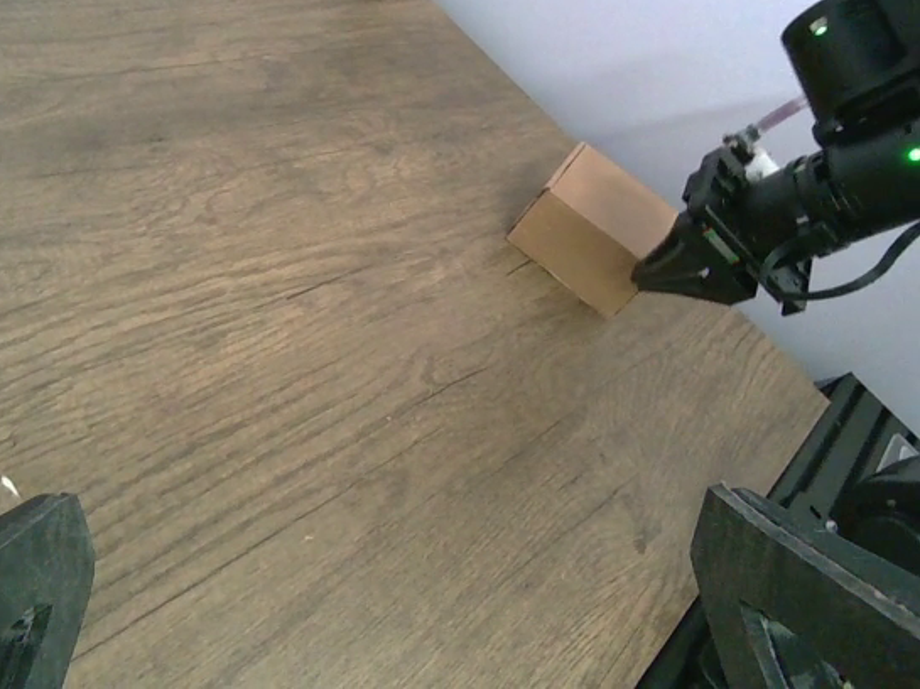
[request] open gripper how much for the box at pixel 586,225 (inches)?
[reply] about 3.6 in
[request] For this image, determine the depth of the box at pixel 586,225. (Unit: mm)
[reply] about 515 mm
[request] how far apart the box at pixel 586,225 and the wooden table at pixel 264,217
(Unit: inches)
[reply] about 9.7 in
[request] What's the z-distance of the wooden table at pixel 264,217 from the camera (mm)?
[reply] about 468 mm
